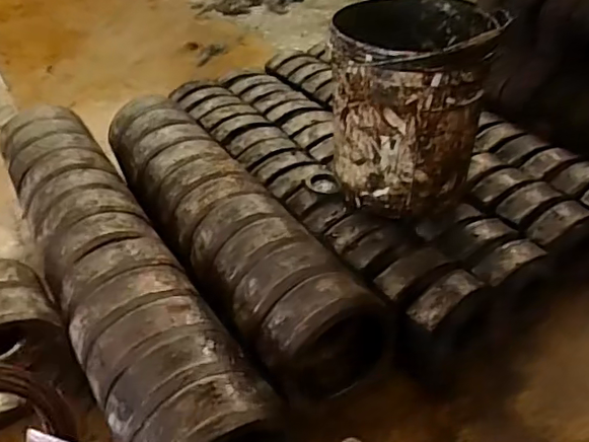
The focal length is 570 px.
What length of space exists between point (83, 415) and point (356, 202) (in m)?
0.651

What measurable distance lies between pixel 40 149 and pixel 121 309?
0.564m

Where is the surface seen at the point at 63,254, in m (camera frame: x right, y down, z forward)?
(-0.417, 0.061, 1.042)

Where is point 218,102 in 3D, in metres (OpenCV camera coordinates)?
(-0.209, -0.324, 1.580)

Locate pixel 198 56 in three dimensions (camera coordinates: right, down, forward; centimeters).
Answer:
(-37.4, -64.0, 223.8)

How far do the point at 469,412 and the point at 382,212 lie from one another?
402 millimetres

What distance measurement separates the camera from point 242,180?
3.907ft

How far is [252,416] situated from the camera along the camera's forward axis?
76.5cm

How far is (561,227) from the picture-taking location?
44.03 inches

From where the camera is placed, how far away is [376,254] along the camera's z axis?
3.455 feet

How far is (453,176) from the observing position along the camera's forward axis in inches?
43.30

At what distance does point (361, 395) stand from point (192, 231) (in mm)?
453

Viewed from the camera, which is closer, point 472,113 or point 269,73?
point 472,113

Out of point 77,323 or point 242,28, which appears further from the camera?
point 242,28

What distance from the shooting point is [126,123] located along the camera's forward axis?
1430mm

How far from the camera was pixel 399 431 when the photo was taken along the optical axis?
38.98 inches

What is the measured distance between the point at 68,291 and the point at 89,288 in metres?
0.053

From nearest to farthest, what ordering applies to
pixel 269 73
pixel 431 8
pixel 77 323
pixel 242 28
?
1. pixel 77 323
2. pixel 431 8
3. pixel 269 73
4. pixel 242 28

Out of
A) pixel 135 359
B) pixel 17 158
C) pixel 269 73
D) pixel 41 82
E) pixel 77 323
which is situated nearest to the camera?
pixel 135 359

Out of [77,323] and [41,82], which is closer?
[77,323]

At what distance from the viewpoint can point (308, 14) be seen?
2478 mm

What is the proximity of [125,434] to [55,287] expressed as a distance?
35.3 centimetres

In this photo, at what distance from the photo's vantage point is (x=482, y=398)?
1.040 m
